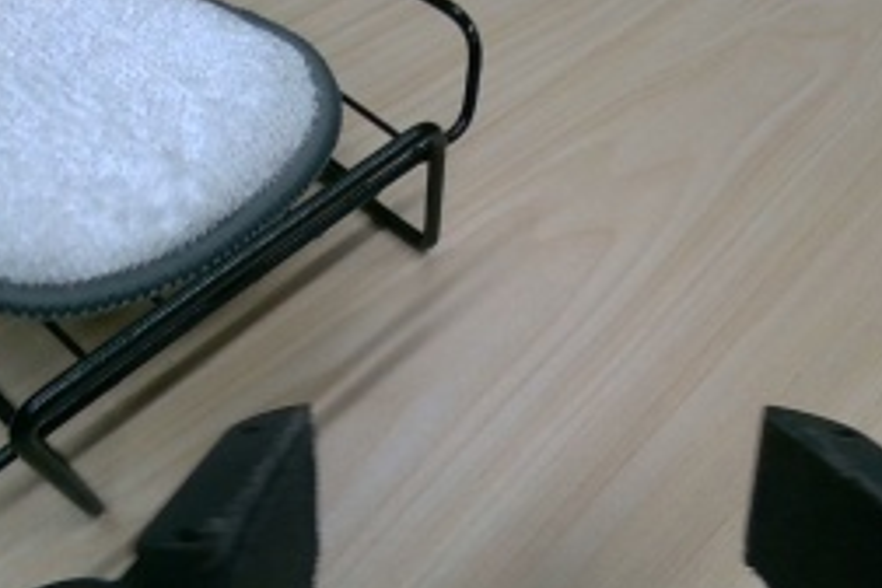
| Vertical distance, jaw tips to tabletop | 2.4 in |
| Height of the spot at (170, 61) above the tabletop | 2.1 in |
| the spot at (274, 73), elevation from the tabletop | 2.0 in |
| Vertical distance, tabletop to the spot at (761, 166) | 0.0 in |
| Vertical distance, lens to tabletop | 6.3 in |
